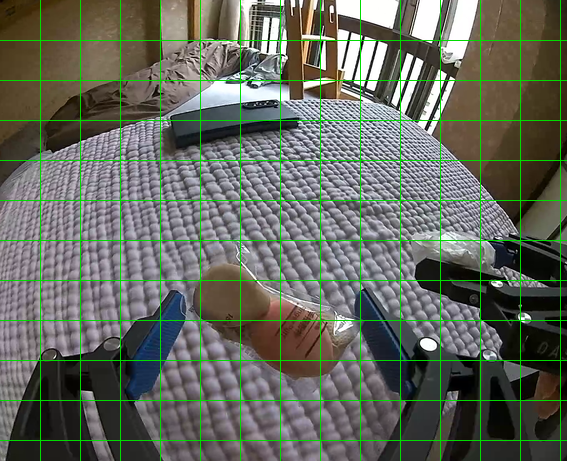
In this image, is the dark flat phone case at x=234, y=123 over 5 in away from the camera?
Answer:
Yes
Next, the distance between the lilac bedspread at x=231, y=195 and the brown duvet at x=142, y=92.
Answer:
Around 60.3 in
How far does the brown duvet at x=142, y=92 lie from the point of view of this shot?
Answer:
Around 46.4 in
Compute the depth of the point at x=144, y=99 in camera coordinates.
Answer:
Around 45.0 in
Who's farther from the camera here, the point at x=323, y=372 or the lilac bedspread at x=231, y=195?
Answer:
The lilac bedspread at x=231, y=195
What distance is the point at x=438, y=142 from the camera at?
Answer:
Around 14.3 in
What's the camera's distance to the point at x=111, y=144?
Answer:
Around 9.6 in
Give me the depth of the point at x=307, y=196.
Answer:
Around 8.7 in
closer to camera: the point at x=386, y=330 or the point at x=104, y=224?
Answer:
The point at x=386, y=330
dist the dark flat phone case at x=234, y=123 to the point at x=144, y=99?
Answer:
Around 52.6 in
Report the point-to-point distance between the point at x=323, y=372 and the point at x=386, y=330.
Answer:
Around 1.2 in
